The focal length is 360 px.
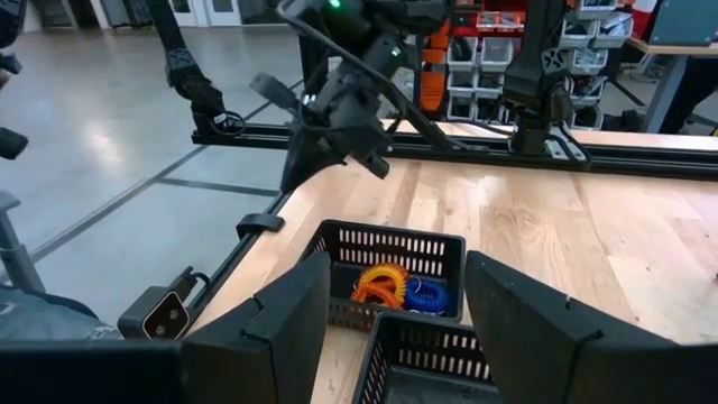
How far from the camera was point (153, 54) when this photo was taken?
5.415m

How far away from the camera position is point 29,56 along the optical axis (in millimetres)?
5381

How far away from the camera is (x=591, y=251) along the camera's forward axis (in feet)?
1.397

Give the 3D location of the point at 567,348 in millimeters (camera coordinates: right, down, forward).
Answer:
(35, 24, 60)

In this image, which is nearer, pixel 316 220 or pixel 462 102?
pixel 316 220

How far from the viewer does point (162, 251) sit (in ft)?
5.742

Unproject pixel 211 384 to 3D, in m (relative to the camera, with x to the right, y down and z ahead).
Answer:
(-0.017, 0.020, 0.040)

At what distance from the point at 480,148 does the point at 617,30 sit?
1.667 meters

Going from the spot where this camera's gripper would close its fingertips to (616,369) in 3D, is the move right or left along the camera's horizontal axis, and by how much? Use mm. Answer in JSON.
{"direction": "right", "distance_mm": 25}

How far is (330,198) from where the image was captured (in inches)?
21.68

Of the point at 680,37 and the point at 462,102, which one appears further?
the point at 462,102

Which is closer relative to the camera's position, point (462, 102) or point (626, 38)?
point (626, 38)

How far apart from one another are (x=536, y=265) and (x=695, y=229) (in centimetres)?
22.7

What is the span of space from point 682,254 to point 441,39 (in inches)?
91.50

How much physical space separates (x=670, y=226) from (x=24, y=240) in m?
2.569

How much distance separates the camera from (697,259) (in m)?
0.407

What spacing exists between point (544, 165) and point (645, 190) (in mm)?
141

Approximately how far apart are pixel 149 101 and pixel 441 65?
307.5 cm

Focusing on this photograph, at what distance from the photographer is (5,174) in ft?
8.241

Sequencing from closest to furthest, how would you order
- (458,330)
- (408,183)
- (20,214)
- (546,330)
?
(546,330) → (458,330) → (408,183) → (20,214)

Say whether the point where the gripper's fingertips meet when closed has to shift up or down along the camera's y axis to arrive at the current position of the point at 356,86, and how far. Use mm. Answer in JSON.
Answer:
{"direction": "up", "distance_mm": 139}

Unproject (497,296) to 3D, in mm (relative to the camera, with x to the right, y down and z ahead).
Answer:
(32, 21, 84)

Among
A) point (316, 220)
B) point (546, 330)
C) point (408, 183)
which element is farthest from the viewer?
point (408, 183)

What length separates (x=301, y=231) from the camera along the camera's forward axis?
1.583 ft

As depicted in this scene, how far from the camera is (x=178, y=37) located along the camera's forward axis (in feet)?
2.088

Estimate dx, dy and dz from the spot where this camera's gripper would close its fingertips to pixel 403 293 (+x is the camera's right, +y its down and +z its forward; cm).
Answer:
(3.2, 7.1, 25.2)

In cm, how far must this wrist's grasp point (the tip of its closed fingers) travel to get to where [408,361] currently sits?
23.5
